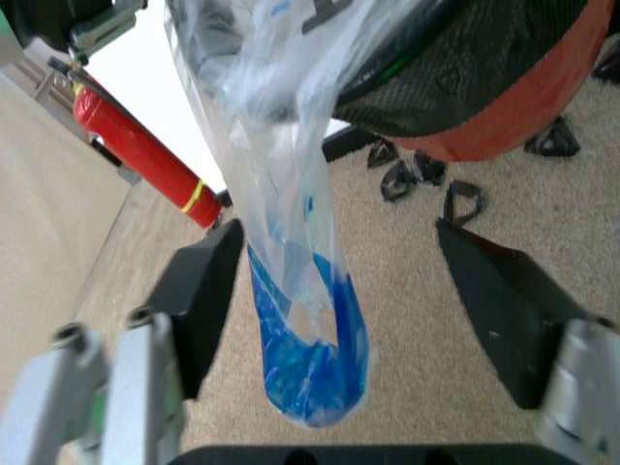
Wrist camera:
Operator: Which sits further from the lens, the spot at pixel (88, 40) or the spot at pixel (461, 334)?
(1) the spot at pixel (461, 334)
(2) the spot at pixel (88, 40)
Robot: 1
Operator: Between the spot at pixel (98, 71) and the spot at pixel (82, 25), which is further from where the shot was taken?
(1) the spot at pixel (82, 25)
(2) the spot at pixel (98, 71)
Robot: 2
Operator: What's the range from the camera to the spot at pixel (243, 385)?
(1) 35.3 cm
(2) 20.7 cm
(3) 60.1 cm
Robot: 3
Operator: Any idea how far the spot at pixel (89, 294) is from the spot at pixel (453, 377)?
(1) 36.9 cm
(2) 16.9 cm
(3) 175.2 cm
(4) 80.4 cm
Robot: 3
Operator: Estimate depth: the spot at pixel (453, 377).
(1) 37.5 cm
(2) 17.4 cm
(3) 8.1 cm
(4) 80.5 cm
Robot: 1
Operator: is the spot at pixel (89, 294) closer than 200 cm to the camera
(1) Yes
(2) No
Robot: 1
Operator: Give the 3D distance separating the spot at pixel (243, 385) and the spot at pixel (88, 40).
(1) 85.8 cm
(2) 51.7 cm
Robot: 2
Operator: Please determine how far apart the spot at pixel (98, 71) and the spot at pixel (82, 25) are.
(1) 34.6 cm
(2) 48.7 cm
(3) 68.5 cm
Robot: 3
